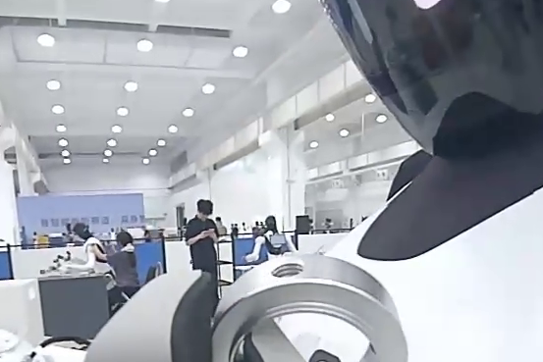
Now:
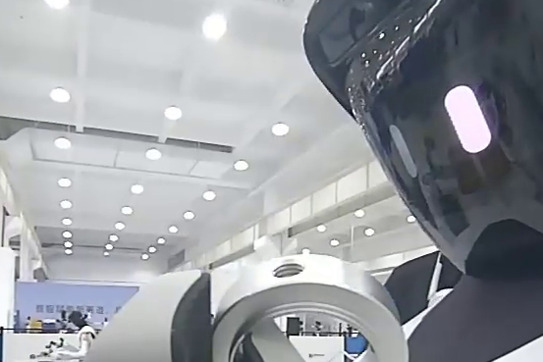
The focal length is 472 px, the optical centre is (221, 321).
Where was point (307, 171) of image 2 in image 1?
[313, 53]
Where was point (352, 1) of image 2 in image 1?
out of view
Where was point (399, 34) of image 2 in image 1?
out of view
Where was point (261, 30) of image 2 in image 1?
out of view
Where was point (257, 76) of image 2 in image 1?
out of view
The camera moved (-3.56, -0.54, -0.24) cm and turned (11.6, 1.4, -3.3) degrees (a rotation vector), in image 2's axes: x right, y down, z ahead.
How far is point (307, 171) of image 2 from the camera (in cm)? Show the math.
In image 1: (313, 53)
Lens distortion: small
Corrected for the turn = (313, 53) rotated by (-11.6, -1.4, 3.3) degrees = (305, 173)
Disparity in x = 305 - 307 = -2 px, too small to triangulate
Depth by eye ≈ 798.6 cm
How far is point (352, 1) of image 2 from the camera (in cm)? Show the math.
In image 1: out of view, so can't triangulate
Depth by eye ≈ 26.3 cm
